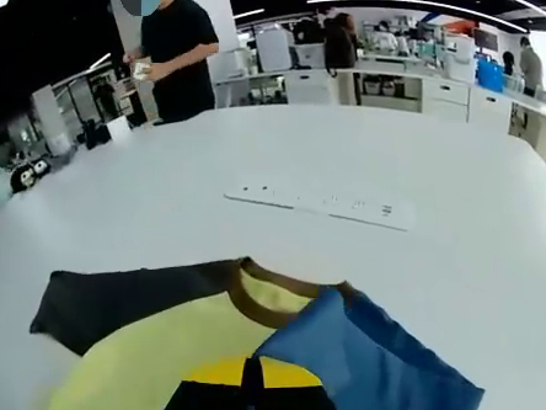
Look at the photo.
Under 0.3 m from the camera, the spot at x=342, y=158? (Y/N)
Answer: N
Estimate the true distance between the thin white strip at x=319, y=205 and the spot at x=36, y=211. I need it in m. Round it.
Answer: About 0.91 m
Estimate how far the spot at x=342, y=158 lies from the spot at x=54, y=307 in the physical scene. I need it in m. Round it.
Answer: About 0.56 m
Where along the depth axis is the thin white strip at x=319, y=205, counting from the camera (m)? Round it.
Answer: About 0.38 m
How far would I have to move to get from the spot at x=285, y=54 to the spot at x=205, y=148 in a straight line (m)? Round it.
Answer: About 1.86 m
